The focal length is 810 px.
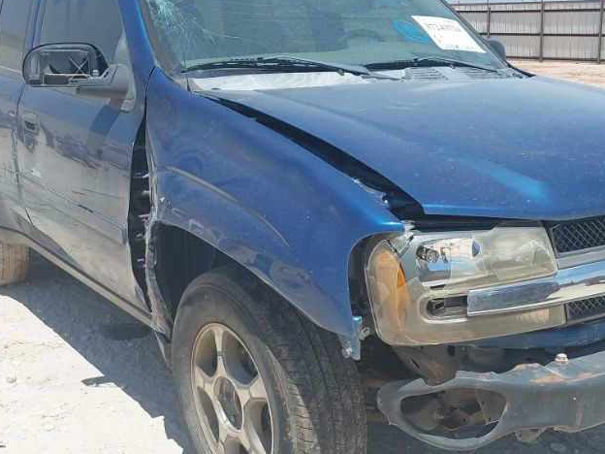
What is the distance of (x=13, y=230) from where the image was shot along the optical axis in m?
4.72

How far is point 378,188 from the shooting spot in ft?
7.53

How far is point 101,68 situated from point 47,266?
9.72ft

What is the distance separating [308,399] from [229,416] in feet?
1.98

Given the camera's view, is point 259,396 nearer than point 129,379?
Yes

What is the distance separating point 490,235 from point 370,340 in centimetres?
61

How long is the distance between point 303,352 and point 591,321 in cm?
88

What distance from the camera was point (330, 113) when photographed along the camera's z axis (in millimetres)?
2707

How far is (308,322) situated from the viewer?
2.50 meters

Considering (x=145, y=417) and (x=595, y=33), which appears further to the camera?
(x=595, y=33)

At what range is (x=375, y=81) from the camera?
3270 millimetres

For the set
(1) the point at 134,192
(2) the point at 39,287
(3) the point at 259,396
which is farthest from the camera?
(2) the point at 39,287

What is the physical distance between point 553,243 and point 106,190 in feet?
6.07

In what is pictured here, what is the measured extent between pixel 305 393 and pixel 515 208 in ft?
2.73

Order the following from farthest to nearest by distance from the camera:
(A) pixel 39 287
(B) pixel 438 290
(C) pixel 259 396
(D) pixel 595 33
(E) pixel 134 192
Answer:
(D) pixel 595 33, (A) pixel 39 287, (E) pixel 134 192, (C) pixel 259 396, (B) pixel 438 290

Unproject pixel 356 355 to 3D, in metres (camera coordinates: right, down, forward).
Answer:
(0.15, 0.36, 2.24)

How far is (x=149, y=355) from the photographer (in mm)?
4429

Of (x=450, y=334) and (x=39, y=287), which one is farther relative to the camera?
(x=39, y=287)

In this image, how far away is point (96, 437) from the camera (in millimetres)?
3584

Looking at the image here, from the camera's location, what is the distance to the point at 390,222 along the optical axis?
2160 mm

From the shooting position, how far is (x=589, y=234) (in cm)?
234

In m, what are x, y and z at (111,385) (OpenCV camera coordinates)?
(-0.96, 0.80, 4.09)

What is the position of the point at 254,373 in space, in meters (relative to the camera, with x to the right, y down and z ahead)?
(-0.16, 0.50, 2.77)
